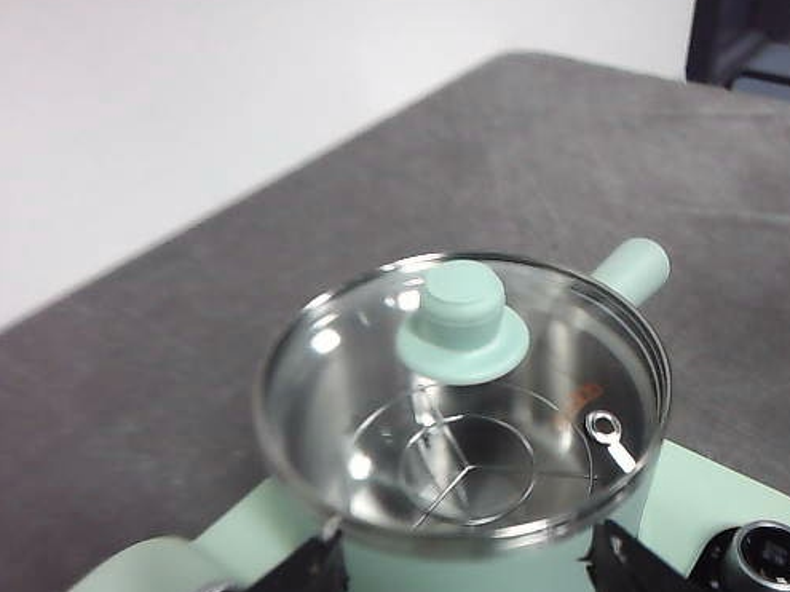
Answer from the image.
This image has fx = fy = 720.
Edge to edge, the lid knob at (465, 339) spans 41 millimeters.
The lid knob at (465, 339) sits 254 millimeters from the camera.
